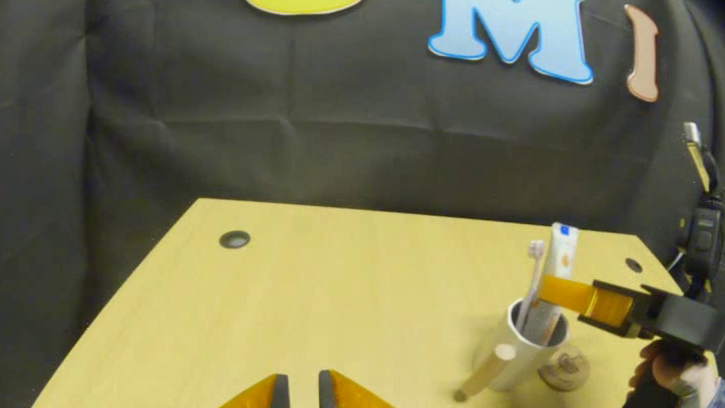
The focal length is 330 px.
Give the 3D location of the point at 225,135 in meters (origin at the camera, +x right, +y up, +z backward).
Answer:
(-0.333, 0.201, -0.744)

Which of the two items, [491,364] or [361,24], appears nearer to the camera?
[491,364]

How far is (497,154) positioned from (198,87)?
2.511 feet

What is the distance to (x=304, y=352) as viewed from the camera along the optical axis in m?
0.387

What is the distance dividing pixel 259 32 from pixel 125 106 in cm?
43.5

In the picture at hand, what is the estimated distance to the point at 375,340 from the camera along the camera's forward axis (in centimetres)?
42.0

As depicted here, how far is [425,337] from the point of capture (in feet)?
1.413

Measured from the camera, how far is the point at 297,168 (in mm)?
789

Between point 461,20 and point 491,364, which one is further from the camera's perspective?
point 461,20

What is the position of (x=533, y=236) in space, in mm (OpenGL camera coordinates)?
(426, -81, -719)

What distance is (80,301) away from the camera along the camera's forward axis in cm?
71.9

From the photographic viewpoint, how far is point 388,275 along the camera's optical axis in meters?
0.556

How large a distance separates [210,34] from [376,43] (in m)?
0.393

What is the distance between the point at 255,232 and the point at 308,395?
40.5 cm

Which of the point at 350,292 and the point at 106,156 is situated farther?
the point at 106,156

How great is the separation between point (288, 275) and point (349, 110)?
0.447 m

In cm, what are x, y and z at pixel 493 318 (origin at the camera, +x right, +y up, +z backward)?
(22.5, -20.3, -47.5)

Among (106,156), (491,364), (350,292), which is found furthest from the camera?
(106,156)

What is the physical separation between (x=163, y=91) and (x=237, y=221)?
445 mm

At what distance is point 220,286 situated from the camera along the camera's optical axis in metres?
0.483

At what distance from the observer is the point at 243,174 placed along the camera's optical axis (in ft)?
2.594

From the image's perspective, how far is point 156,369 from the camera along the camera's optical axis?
0.313 meters

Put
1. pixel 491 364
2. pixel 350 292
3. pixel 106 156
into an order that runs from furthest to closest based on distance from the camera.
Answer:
pixel 106 156 → pixel 350 292 → pixel 491 364
